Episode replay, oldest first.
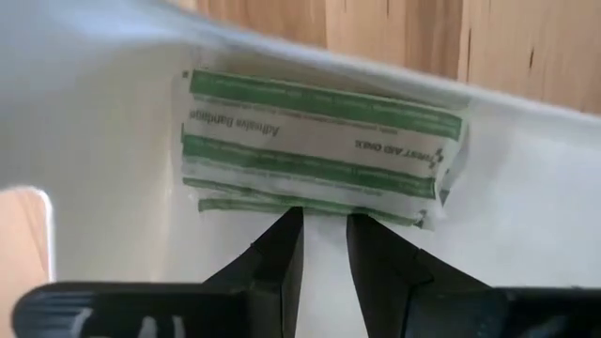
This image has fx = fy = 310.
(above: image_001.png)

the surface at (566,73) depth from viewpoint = 100 millimeters.
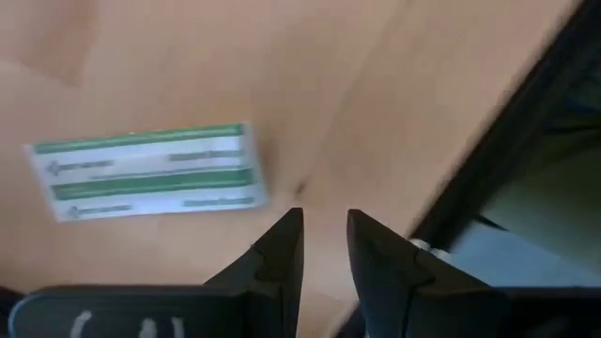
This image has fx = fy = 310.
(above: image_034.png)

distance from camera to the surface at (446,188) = 124 millimeters.
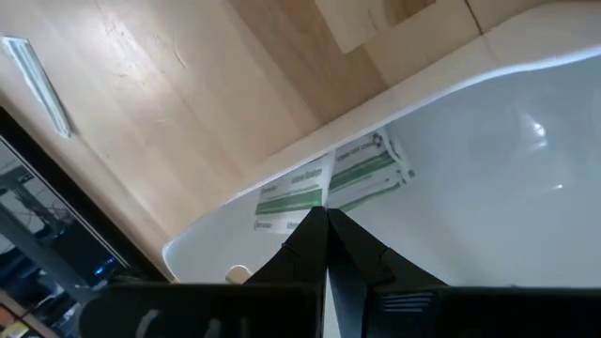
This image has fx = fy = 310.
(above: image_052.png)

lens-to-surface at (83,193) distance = 354 millimeters.
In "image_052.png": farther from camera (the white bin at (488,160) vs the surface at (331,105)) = The surface at (331,105).
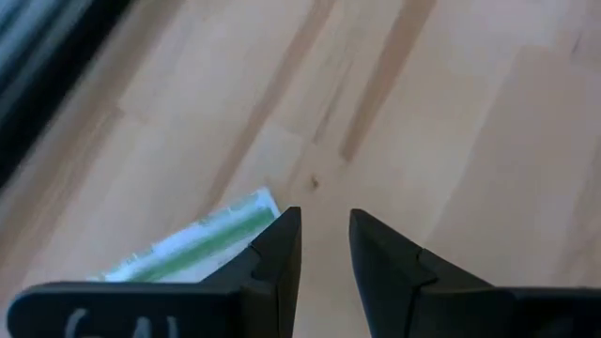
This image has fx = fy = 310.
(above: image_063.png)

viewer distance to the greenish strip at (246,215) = 126 millimeters.
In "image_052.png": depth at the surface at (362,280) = 64 millimeters.
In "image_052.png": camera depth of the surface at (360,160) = 156 millimeters.
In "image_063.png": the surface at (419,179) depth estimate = 123 millimeters.
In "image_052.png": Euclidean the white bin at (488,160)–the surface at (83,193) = 407 millimeters.
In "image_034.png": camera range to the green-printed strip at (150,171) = 118 millimeters.
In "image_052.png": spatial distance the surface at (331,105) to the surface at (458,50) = 61 millimeters.
